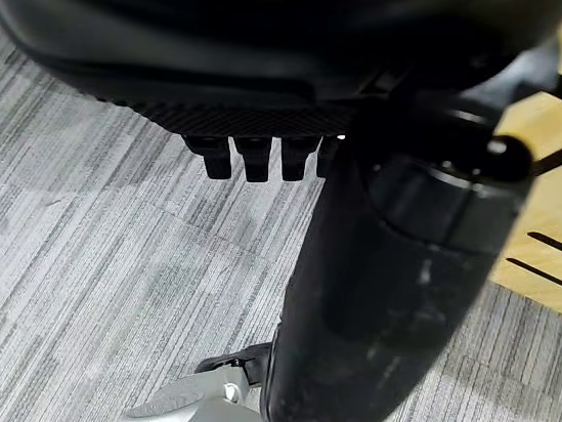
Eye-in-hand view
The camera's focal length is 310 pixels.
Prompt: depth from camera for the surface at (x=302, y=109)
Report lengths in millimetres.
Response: 62

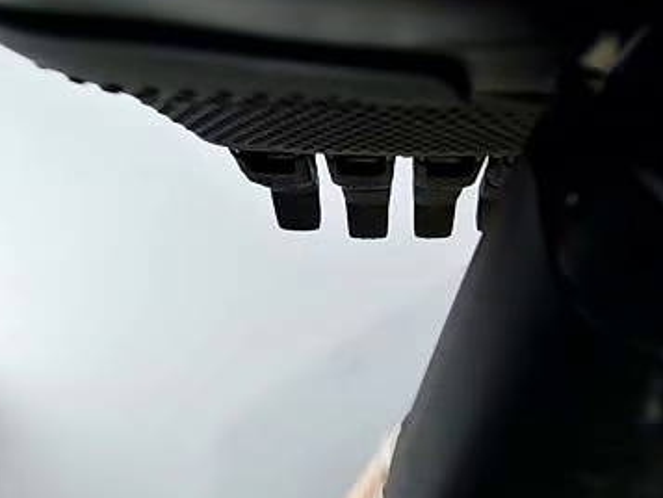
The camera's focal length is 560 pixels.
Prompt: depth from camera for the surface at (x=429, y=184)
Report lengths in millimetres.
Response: 141

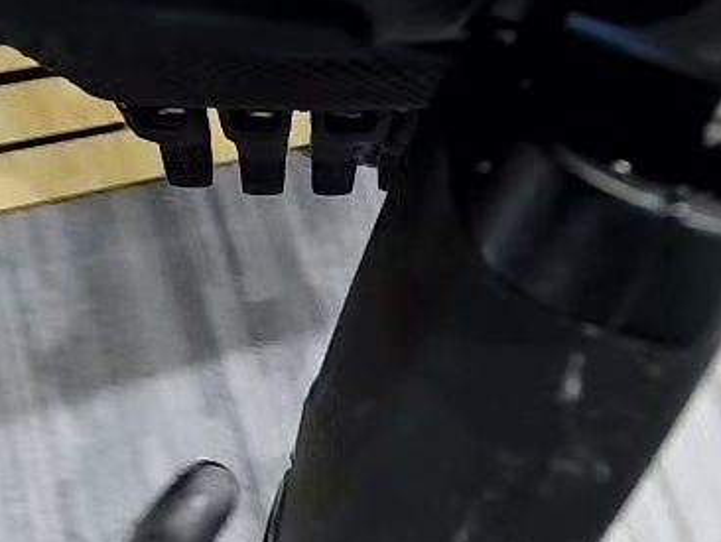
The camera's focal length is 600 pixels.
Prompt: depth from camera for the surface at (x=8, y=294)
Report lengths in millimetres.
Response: 618

